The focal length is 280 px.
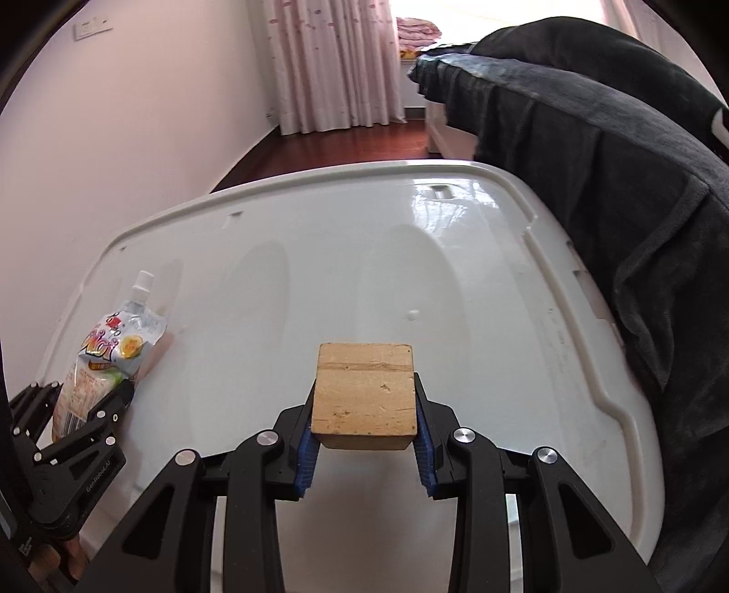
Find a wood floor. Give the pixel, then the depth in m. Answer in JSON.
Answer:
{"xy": [346, 146], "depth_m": 1.403}

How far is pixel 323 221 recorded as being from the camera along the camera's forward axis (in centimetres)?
24.6

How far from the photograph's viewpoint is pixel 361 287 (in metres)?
0.192

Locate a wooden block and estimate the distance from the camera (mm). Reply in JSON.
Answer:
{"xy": [367, 395], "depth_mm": 91}

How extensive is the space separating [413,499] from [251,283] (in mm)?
187

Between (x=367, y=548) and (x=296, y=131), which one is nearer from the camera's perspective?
(x=367, y=548)

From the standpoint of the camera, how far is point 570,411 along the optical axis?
0.121m

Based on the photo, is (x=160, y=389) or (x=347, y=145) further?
(x=347, y=145)

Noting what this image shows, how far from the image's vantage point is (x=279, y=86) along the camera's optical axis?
1.262 metres

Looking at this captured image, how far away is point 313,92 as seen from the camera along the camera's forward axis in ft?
4.238

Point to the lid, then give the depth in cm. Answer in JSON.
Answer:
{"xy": [410, 283], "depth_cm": 18.9}

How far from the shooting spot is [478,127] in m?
0.351

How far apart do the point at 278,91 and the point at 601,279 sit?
1.972 metres

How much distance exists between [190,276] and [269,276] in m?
0.093

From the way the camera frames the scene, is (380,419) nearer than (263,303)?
Yes

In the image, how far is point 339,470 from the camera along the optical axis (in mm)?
122

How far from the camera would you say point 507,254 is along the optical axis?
0.647 ft

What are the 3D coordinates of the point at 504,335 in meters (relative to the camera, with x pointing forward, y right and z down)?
(0.155, 0.082, 0.012)

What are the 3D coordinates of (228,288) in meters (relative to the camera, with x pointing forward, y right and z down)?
(0.208, -0.113, -0.022)

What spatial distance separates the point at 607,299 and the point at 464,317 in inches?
4.80

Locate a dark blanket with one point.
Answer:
(615, 183)
